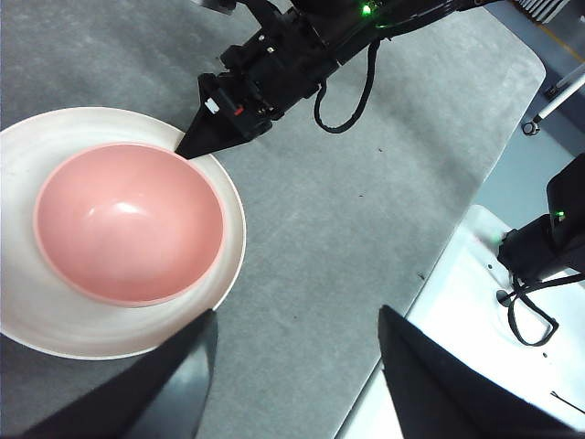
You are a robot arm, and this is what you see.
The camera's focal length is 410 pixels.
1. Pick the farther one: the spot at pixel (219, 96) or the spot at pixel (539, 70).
The spot at pixel (539, 70)
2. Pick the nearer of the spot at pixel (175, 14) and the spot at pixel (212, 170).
The spot at pixel (212, 170)
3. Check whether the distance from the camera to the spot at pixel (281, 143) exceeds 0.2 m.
Yes
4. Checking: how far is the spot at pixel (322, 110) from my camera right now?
0.496 m
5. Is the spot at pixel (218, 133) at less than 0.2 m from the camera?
No
